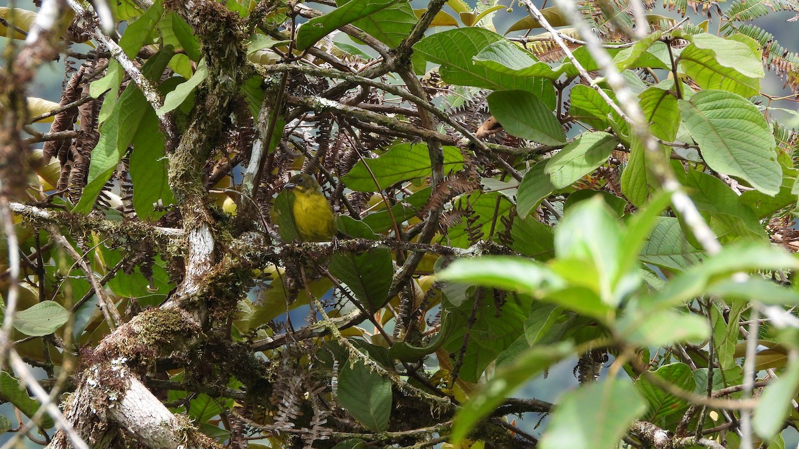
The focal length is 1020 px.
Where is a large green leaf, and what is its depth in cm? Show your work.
Location: (119, 132)
Edge pixels: (77, 211), (167, 47)
Apparent size = √((167 − 77)² + (211 − 47)²) = 187 px
Physical size ≈ 18.0 cm
Distance = focal length × physical size ÷ apparent size = 1020 × 18.0 ÷ 187 = 98.2 cm
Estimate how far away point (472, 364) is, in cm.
104.6
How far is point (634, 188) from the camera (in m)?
0.871
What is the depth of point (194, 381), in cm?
96.5
